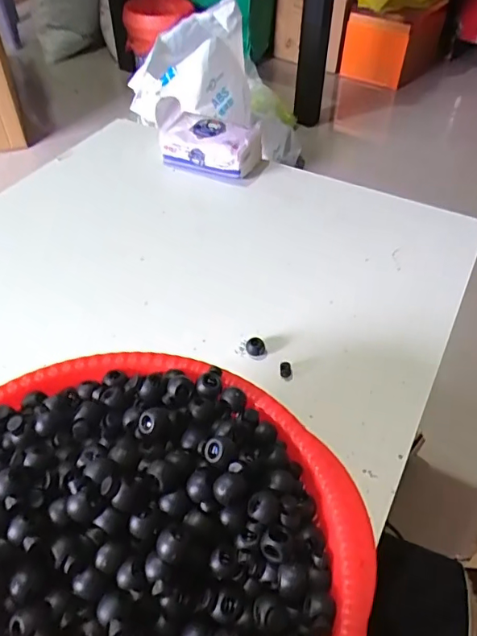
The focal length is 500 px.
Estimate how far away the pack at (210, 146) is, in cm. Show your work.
Edge pixels: (159, 139), (261, 155)
Physical size ≈ 12.8 cm
Size in pixels = √((261 − 159)² + (155 − 139)²) = 103 px
Depth = focal length × physical size ÷ size in pixels = 500 × 12.8 ÷ 103 = 62.1 cm
